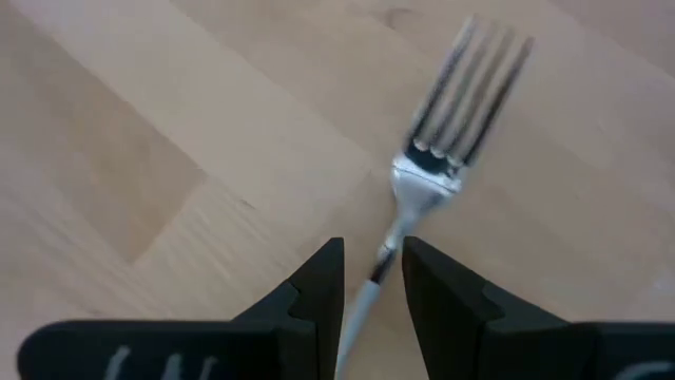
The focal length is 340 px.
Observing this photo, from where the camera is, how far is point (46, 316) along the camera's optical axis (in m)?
0.13

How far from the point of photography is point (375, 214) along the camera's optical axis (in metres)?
0.13

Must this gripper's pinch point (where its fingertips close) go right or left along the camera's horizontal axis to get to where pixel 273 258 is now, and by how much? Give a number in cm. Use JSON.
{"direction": "left", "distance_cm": 3.5}

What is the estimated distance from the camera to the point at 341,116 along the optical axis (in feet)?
0.44

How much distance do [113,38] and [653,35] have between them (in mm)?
217

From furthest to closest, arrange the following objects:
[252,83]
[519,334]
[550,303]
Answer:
1. [252,83]
2. [550,303]
3. [519,334]

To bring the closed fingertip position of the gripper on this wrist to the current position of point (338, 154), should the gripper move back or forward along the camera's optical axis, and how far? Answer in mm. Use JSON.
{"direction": "forward", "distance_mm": 22}

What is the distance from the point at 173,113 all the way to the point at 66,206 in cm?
5.8

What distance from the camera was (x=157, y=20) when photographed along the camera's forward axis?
0.15 m

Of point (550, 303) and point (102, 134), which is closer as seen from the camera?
point (550, 303)

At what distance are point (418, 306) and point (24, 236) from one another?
0.518 feet

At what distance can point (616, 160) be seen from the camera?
121mm

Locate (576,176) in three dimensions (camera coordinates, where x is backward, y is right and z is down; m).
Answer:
(-0.121, 0.085, -0.006)

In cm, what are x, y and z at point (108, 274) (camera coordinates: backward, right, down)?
(-13.3, -9.0, 3.2)

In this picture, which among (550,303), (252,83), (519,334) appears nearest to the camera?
(519,334)

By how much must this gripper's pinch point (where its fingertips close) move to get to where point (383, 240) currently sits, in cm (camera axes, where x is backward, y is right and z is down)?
(-1.5, 0.6, -0.1)

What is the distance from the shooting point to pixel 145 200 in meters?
0.14

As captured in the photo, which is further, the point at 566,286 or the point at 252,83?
the point at 252,83

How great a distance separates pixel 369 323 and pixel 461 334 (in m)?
0.06

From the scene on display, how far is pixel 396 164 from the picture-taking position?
12.8 cm

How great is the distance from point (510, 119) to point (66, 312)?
186mm

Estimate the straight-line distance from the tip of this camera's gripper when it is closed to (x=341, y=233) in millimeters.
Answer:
20

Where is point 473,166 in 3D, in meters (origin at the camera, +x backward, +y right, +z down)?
(-0.125, 0.050, -0.010)

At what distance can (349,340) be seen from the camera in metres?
0.12

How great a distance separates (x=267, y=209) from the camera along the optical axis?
0.13 m

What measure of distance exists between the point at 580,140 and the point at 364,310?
3.92 inches
